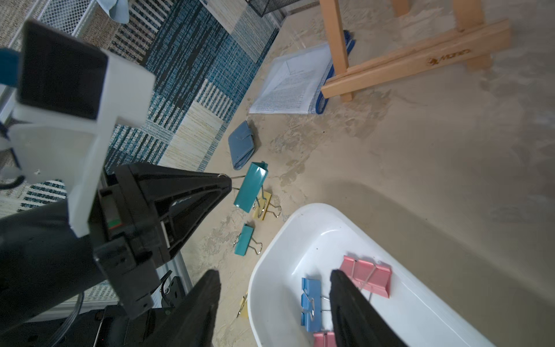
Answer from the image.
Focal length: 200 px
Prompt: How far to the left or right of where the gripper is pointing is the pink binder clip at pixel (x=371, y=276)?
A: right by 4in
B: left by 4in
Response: A

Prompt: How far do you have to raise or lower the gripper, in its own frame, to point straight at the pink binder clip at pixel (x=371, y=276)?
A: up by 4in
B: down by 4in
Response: B

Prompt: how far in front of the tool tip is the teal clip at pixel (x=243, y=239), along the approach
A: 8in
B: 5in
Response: A

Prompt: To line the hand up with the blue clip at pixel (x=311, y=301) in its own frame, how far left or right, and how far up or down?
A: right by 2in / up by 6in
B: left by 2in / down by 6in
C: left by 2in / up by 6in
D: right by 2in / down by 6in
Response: D

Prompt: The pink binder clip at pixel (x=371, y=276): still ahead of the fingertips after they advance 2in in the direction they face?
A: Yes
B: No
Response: A

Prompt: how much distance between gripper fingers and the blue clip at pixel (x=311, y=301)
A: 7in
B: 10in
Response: A

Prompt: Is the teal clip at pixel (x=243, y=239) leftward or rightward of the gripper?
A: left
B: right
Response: A

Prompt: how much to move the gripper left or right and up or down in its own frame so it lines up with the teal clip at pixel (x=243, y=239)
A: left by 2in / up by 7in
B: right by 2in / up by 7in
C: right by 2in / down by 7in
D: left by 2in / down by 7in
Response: D

